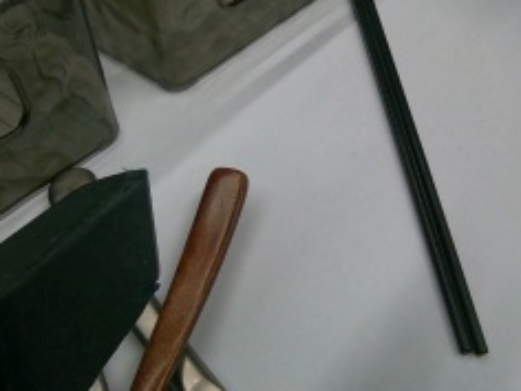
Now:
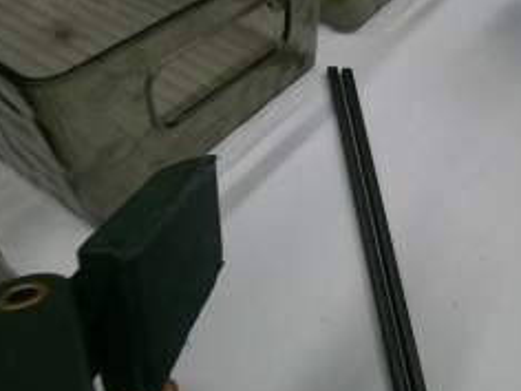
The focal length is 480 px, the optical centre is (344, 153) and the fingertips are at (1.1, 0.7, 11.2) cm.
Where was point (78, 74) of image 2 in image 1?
out of view
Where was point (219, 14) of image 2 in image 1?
out of view
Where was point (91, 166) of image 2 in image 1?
[173, 30]
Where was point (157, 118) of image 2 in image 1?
out of view
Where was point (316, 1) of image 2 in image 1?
out of view
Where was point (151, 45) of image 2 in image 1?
out of view
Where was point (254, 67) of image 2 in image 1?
out of view
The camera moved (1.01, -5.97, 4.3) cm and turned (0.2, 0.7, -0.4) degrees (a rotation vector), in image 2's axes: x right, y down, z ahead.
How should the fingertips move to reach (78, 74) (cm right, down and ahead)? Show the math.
In image 1: out of view, so can't triangulate
Depth ~ 14.2 cm
Right of the camera = (x - centre x) * depth / focal length = (78 - 344) * 14.2 / 480 = -7.9 cm
Down from the camera = (y - centre y) * depth / focal length = (74 - 153) * 14.2 / 480 = -2.3 cm
From the fingertips = (right, down, depth) - fingertips = (-7.9, -2.3, 14.2) - (1.1, 0.7, 11.2) = (-9.0, -3.0, 3.0) cm
Is that point where the fingertips would close? no
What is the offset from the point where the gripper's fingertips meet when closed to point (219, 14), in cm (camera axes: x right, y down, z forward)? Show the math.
In image 1: out of view, so can't triangulate
Depth ~ 18.2 cm
Right of the camera = (x - centre x) * depth / focal length = (219 - 344) * 18.2 / 480 = -4.7 cm
Down from the camera = (y - centre y) * depth / focal length = (14 - 153) * 18.2 / 480 = -5.3 cm
From the fingertips = (right, down, depth) - fingertips = (-4.7, -5.3, 18.2) - (1.1, 0.7, 11.2) = (-5.8, -6.0, 7.0) cm
Is that point where the fingertips would close? no
